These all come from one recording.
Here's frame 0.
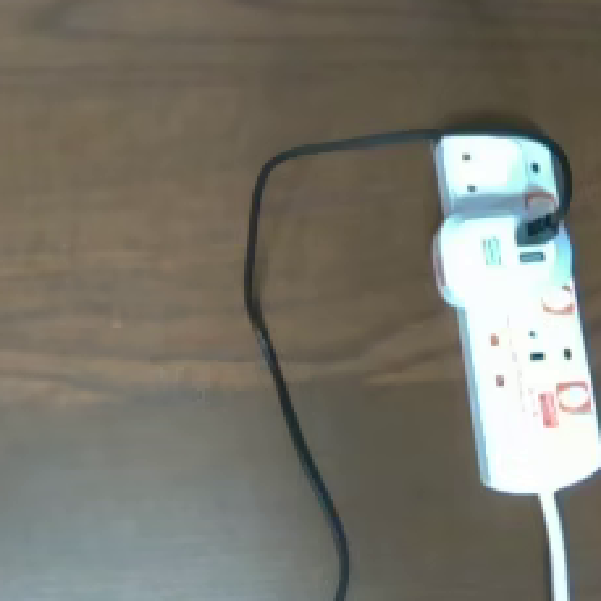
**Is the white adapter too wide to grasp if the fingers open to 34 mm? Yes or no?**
yes

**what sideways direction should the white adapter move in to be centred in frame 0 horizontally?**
left

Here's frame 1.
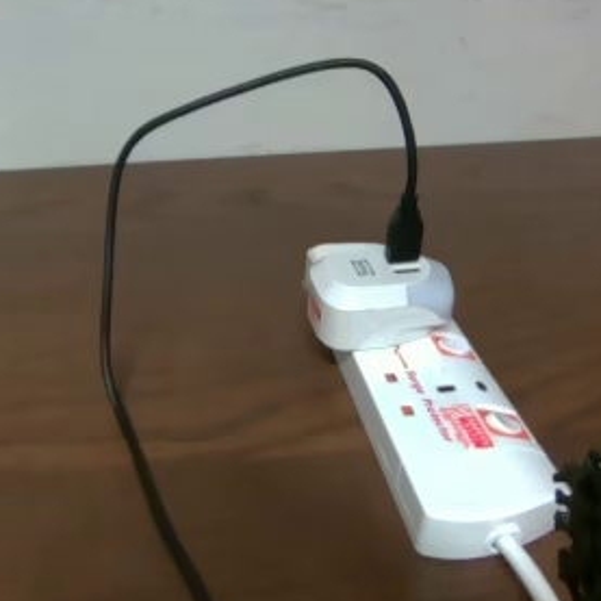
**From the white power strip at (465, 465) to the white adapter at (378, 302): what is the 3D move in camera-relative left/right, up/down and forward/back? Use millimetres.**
left: 21, then up: 62, then forward: 55

